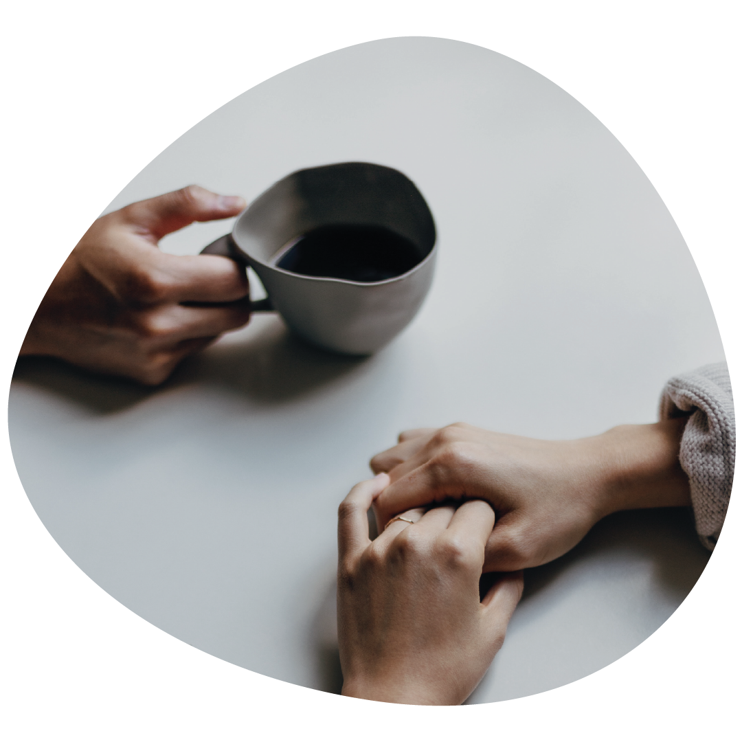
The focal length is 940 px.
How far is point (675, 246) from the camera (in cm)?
48.0
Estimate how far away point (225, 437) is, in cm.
43.2
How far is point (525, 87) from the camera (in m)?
0.55
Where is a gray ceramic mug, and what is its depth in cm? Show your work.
Pixel: (326, 296)
Endpoints: (249, 207), (422, 300)
Span in pixels = sqrt((422 - 249)**2 + (300 - 207)**2) = 196 px
Real span ~ 9.3 cm
Depth = focal length * real span / span in pixels = 940 * 9.3 / 196 = 44.6 cm
